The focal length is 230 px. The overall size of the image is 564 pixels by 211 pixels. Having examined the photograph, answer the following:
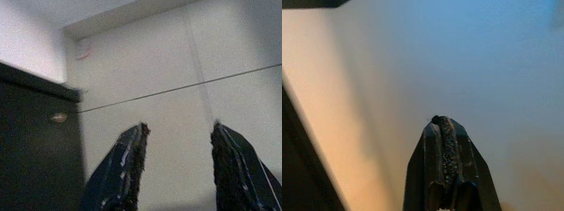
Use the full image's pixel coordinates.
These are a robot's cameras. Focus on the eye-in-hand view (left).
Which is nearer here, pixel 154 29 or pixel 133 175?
pixel 133 175

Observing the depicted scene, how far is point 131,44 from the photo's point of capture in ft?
2.685

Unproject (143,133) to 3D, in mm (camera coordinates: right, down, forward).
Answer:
(1, 13, 110)

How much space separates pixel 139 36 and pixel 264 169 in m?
0.786

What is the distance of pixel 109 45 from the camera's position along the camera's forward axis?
2.782 feet

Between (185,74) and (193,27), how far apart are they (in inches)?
6.47

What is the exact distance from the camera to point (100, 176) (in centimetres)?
7.7

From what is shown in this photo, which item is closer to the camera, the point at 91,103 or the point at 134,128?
the point at 134,128

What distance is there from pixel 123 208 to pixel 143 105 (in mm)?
675

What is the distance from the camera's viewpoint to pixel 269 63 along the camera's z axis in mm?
633

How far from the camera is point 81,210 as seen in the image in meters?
0.068

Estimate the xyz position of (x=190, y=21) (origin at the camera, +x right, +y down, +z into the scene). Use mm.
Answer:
(167, -278, 747)

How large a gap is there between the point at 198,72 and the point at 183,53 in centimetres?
8.4

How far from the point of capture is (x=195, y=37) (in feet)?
2.392

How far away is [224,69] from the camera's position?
0.672 meters

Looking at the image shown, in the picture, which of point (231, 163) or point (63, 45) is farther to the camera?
point (63, 45)

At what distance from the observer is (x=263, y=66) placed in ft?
2.088
